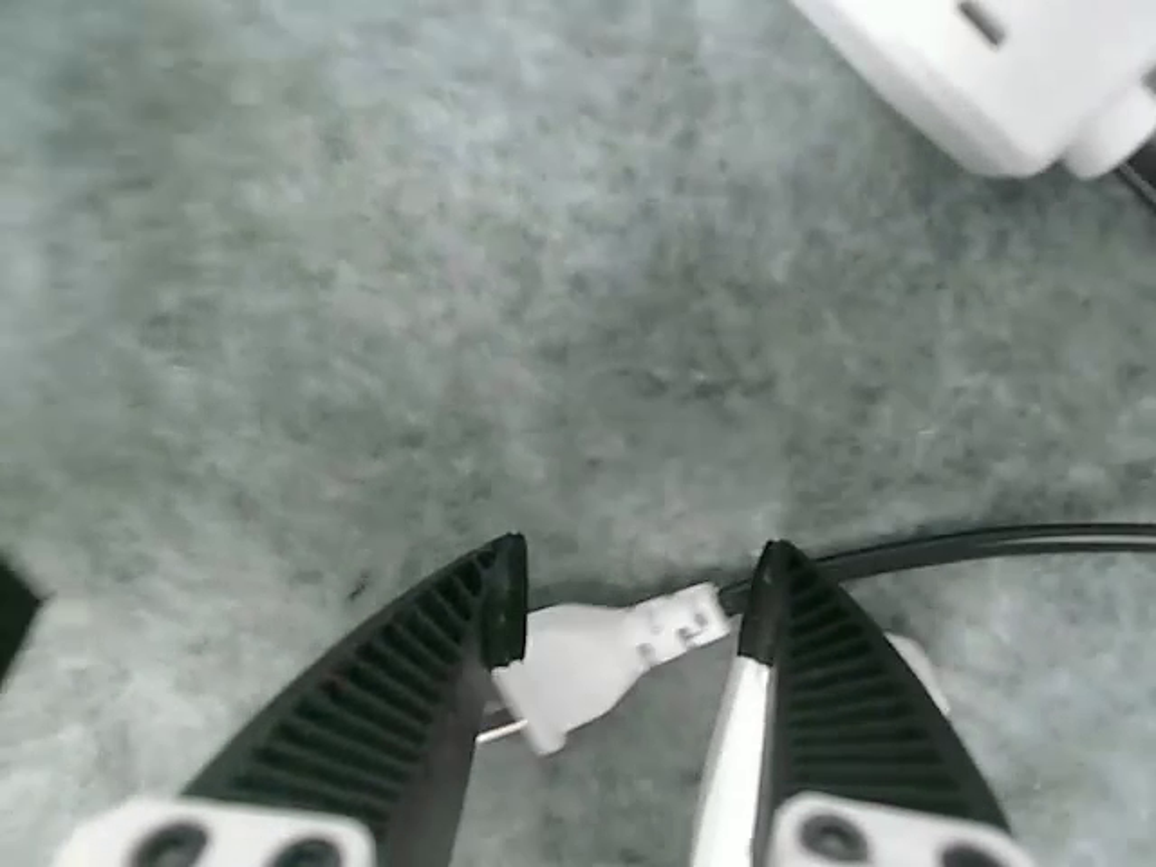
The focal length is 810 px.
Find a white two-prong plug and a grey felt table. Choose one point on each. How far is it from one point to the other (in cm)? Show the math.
White two-prong plug: at (604, 652), depth ~ 13.9 cm
Grey felt table: at (270, 271), depth ~ 13.6 cm
Gap across the image ~ 8.5 cm
Depth gap = 13.9 - 13.6 = 0.3 cm
Straight-line distance = sqrt(gap across the image**2 + depth gap**2) = sqrt(8.5**2 + 0.3**2) = 8.5 cm
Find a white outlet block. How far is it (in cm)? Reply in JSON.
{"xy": [974, 71], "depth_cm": 9.3}
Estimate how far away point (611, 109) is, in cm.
12.0
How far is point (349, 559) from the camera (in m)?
0.150
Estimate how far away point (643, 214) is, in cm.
12.3
